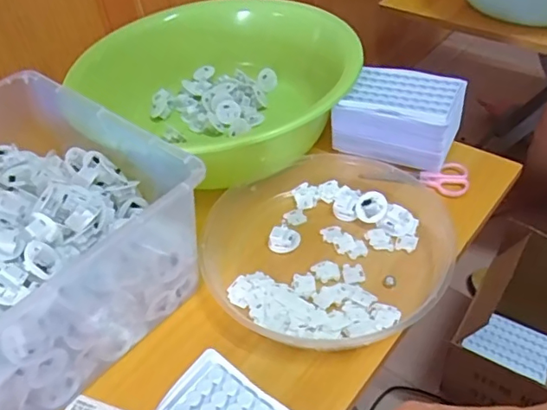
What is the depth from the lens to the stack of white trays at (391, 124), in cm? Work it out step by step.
Edge pixels: (333, 106), (458, 129)
Physical span parallel to the image plane ≈ 14.9 cm
Span in the image = √((458 - 333)² + (129 - 106)²) = 127 px
Focal length ≈ 530 px
Depth = focal length · physical span / span in the image = 530 · 14.9 / 127 = 62.2 cm
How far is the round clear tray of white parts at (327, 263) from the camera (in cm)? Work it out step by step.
Edge pixels: (200, 254), (456, 254)
Physical span parallel to the image plane ≈ 25.3 cm
Span in the image = 456 - 200 = 256 px
Depth = focal length · physical span / span in the image = 530 · 25.3 / 256 = 52.4 cm
